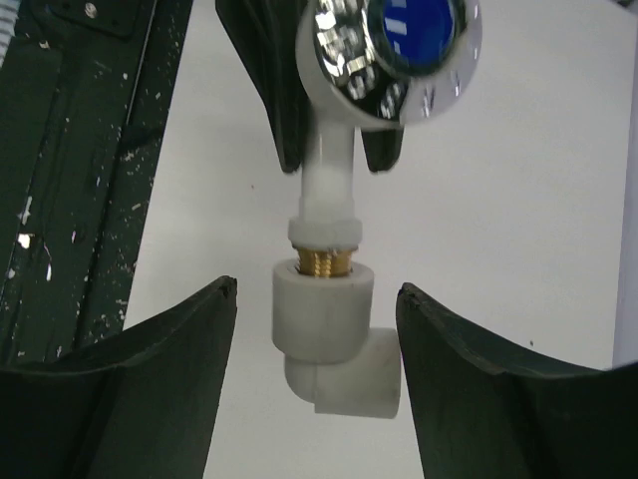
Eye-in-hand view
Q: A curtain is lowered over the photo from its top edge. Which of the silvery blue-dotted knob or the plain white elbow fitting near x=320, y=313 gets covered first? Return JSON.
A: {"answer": "the silvery blue-dotted knob"}
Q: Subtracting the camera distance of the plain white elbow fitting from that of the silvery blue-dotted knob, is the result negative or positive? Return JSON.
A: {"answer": "negative"}
